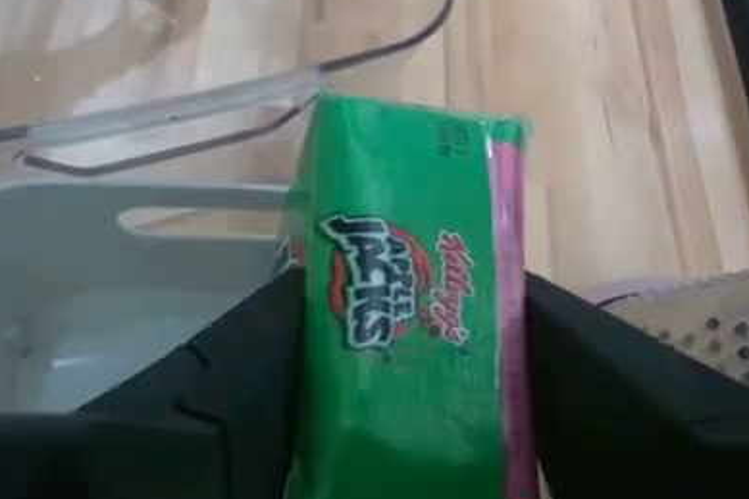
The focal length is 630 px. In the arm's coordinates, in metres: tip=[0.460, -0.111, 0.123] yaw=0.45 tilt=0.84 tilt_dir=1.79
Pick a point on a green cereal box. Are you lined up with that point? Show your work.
Green cereal box: pixel (407, 336)
Spot straight below the gripper: (421, 291)
Gap right in the picture ≈ -0.009 m
Gap up in the picture ≈ -0.012 m
Picture right, in the arm's axes = (cos(yaw), sin(yaw)) = (cos(0.45), sin(0.45)) = (0.900, 0.435)
Picture up, in the arm's axes = (-sin(yaw), cos(yaw)) = (-0.435, 0.900)
Move = gap right * picture right + gap up * picture up = -0.009 * (0.900, 0.435) + (-0.012) * (-0.435, 0.900) = (-0.003, -0.015) m
New position = tip + move = (0.460, -0.111) + (-0.003, -0.015) = (0.457, -0.126) m
Length of the move = sqrt((-0.003)^2 + (-0.015)^2) = 0.015 m
Lined up (within 0.02 m)? 0.015 < 0.02, so yes
